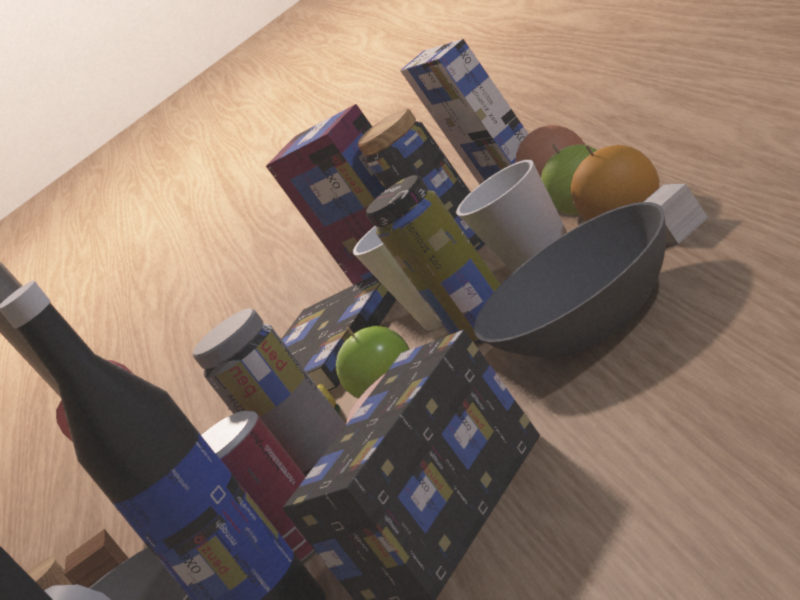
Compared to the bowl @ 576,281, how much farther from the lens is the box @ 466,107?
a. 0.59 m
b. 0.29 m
b.
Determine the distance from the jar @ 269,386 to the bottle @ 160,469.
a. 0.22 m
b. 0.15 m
a.
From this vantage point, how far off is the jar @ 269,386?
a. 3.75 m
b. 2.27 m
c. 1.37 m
c.
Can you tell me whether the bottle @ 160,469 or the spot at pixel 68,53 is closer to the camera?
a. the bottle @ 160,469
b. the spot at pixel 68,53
a.
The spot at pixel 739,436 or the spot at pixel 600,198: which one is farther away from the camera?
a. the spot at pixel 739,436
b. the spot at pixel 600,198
b.
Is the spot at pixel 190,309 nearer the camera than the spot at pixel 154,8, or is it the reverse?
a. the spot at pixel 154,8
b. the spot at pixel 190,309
b.
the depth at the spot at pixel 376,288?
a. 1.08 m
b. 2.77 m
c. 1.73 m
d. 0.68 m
c.
